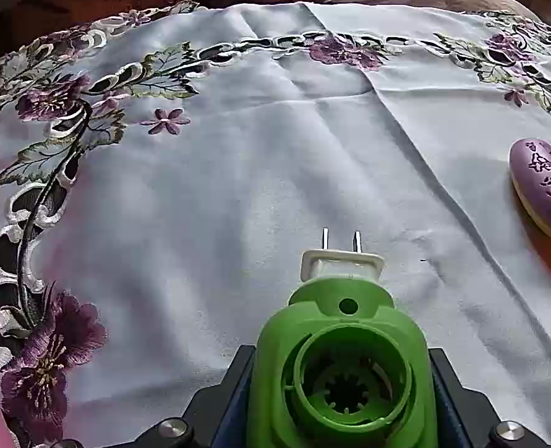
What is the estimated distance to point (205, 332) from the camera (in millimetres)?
129

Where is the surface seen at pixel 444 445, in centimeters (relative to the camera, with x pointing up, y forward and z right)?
(-5.5, 7.6, 4.0)

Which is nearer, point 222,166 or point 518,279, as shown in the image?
point 518,279

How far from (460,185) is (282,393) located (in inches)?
5.97

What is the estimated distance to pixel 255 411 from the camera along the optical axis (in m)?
0.085

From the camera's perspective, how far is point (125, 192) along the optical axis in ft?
0.571

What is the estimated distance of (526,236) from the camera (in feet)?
0.525

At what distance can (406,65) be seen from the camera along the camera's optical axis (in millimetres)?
274

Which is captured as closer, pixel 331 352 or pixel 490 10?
pixel 331 352

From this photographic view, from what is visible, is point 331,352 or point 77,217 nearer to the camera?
point 331,352

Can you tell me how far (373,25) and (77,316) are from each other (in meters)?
0.344

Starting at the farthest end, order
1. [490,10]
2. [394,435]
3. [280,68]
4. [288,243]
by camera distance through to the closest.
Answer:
[490,10] > [280,68] > [288,243] > [394,435]

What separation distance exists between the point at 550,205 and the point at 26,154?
0.982ft

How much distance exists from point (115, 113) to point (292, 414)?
209mm

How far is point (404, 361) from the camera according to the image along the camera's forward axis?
0.261ft

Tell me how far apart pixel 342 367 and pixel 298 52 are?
249 mm

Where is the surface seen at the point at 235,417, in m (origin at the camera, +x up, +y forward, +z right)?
(-0.048, 0.086, -0.011)

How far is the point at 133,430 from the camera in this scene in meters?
0.105

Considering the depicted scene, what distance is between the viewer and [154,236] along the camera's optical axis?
15.8 cm

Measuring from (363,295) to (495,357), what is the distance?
6.7 cm

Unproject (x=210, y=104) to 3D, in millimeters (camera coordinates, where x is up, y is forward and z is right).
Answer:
(73, 224, -41)

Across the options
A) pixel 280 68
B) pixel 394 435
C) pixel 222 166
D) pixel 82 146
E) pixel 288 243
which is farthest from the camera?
pixel 280 68

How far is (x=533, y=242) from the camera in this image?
0.158 metres
